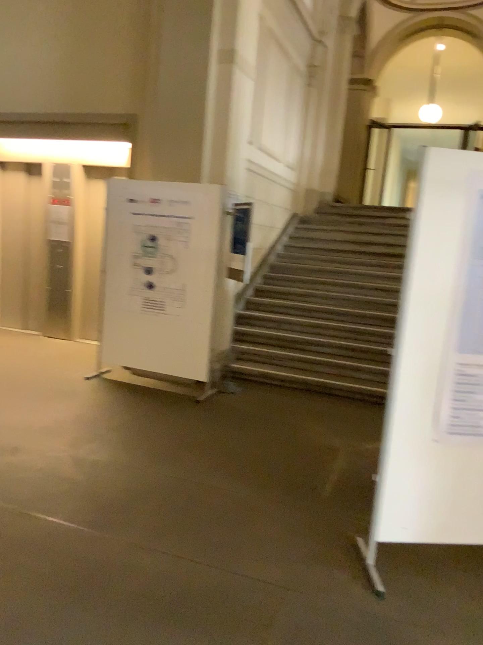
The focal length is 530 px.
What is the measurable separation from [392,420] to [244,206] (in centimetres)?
299

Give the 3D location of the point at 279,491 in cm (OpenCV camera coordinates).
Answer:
(22, 103, 322)

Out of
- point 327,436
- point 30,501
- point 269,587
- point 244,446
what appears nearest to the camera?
point 269,587

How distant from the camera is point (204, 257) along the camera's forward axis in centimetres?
479

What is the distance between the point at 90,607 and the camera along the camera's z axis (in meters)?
2.11

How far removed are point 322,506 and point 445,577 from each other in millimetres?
761

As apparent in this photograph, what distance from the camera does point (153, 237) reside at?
4980 millimetres

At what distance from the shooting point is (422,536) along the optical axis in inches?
100

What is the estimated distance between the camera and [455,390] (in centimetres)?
242

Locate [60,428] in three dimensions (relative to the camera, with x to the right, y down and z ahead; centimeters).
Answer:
(-132, 78, 387)

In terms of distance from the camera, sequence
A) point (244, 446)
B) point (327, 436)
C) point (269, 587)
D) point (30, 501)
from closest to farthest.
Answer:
point (269, 587) → point (30, 501) → point (244, 446) → point (327, 436)

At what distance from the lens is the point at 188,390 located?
4949 mm

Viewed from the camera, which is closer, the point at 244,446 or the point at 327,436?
the point at 244,446

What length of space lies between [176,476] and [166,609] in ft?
3.84

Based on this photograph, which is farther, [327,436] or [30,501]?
[327,436]

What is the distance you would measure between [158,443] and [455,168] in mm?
2594

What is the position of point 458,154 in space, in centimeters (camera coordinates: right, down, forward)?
(92, -71, 228)

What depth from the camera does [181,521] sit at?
2.78 meters

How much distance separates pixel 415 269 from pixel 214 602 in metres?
1.65

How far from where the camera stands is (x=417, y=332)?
2383 mm

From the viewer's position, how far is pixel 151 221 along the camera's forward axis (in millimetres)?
4965

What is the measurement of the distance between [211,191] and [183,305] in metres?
1.06
